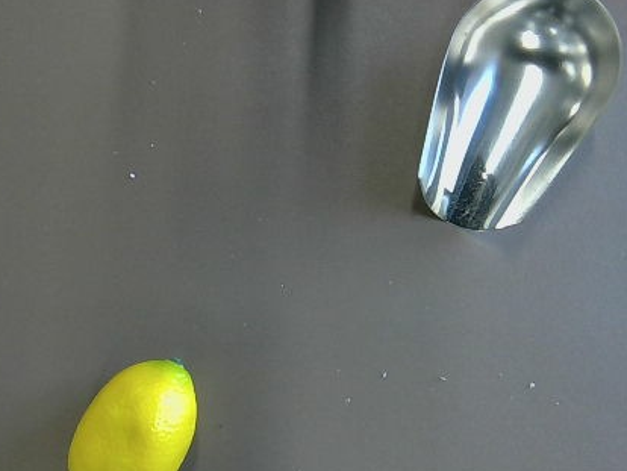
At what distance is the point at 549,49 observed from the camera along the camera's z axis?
430mm

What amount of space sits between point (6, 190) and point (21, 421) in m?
0.148

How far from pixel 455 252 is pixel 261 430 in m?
0.161

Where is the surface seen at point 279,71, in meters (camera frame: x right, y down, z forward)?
(-0.022, -0.106, 0.457)

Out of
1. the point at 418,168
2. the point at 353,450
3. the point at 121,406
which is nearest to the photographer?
the point at 121,406

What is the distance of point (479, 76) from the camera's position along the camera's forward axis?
0.429m

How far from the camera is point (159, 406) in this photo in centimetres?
36.8

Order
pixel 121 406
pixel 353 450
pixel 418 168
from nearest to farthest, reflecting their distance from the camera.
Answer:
pixel 121 406 < pixel 353 450 < pixel 418 168

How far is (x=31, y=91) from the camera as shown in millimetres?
455

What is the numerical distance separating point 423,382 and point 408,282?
61 mm

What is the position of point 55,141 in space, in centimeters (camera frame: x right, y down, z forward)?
(-16.8, -6.1, 44.9)

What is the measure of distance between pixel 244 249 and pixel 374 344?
0.100 metres

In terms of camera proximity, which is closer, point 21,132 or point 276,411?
point 276,411

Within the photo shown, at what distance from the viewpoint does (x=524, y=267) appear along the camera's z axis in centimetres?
43.5

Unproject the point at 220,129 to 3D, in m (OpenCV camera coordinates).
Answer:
(-0.060, -0.068, 0.451)

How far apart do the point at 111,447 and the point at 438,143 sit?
0.254 m

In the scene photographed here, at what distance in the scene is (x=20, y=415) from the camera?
1.373ft

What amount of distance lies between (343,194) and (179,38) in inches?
5.91

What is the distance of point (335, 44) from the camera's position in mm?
460

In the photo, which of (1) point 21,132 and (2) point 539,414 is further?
(1) point 21,132

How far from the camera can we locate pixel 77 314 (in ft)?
1.409

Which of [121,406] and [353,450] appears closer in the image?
[121,406]

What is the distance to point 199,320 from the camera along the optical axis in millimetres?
429
